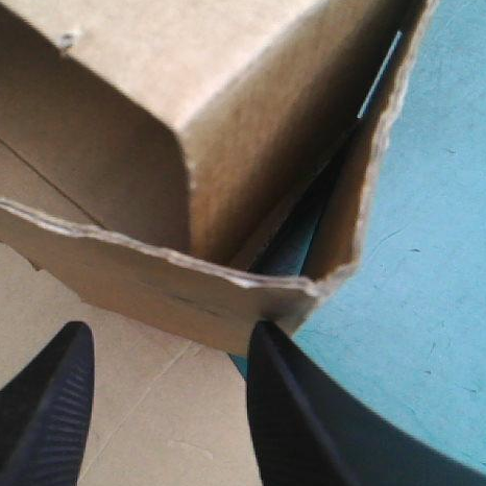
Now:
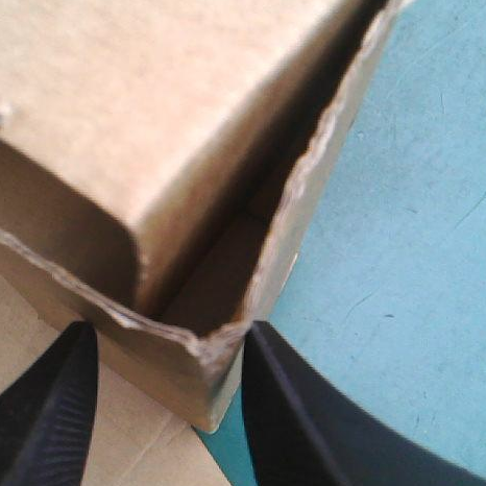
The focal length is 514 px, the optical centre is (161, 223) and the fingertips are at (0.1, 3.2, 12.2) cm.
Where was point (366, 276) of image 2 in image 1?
[397, 213]
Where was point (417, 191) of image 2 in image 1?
[457, 132]
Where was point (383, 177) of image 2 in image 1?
[423, 118]
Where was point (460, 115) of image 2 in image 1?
out of view
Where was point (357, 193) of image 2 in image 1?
[395, 133]
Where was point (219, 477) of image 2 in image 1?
[241, 384]
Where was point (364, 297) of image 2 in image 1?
[393, 232]
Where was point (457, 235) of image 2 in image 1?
out of view
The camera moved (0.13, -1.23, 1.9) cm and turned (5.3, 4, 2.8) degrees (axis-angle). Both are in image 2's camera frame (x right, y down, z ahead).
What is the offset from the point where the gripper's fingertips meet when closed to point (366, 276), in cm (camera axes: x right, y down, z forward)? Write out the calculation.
Match in image 1: (397, 213)
Lens distortion: small
Corrected for the turn = (397, 213) rotated by (-5.3, -4, -2.8) degrees = (356, 250)
Shift in y = 250 - 276 = -26 px
Pixels from centre = 250 - 223 = 27 px
Depth = (focal length · move down - pixels from centre · move ahead) / shift = (514 · (-1.23) - 27 · 1.9) / (-26) = (-632.22 - 51.3) / (-26) = -683.52 / (-26) = 26.3 cm
Right of the camera = (x - centre x) · depth / focal length = (366 - 161) · 26.3 / 514 = 10.5 cm
Down from the camera = (y - centre y) · depth / focal length = (276 - 223) · 26.3 / 514 = 2.7 cm
From the fingertips = (right, down, depth) - fingertips = (10.5, 2.7, 26.3) - (0.1, 3.2, 12.2) = (10.4, -0.5, 14.1) cm
Would the fingertips close on that exact spot? no
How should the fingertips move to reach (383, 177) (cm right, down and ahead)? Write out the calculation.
Match in image 1: (423, 118)
Lens distortion: small
Corrected for the turn = (423, 118) rotated by (-5.3, -4, -2.8) degrees = (372, 158)
Shift in y = 158 - 177 = -19 px
Pixels from centre = 158 - 223 = -65 px
Depth = (focal length · move down - pixels from centre · move ahead) / shift = (514 · (-1.23) - (-65) · 1.9) / (-19) = (-632.22 - (-123.5)) / (-19) = -508.72 / (-19) = 26.8 cm
Right of the camera ≈ 11.4 cm
Down from the camera ≈ -2.3 cm
From the fingertips = (right, down, depth) - fingertips = (11.4, -2.3, 26.8) - (0.1, 3.2, 12.2) = (11.3, -5.5, 14.6) cm
Would the fingertips close on that exact spot? no
